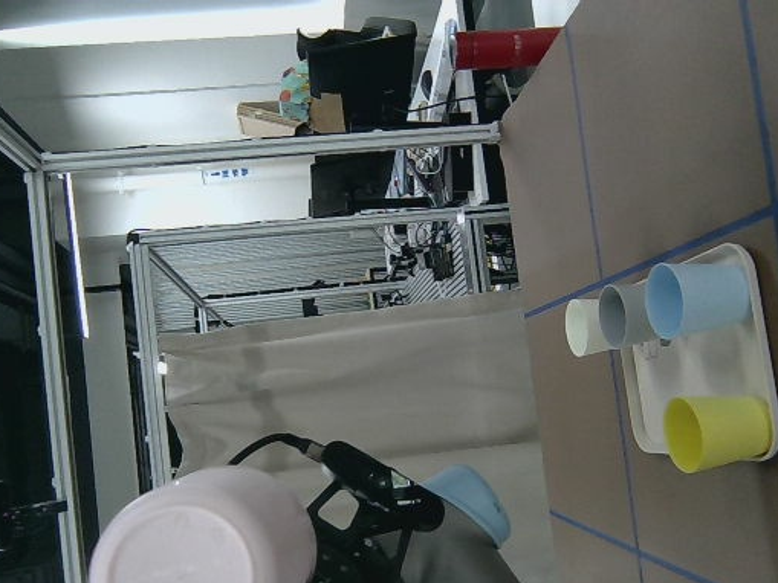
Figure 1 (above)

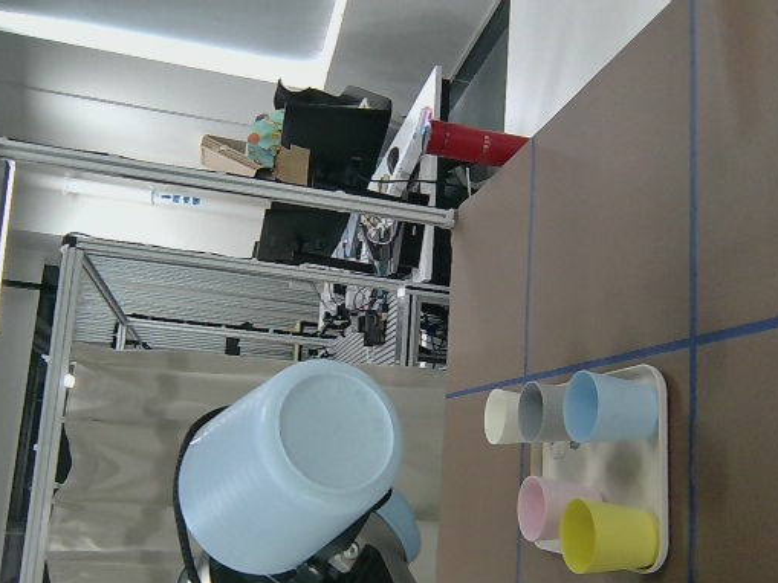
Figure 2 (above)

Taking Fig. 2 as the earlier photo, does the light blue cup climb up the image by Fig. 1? yes
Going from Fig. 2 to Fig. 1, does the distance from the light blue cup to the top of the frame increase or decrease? decrease
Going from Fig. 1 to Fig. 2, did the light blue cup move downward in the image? yes
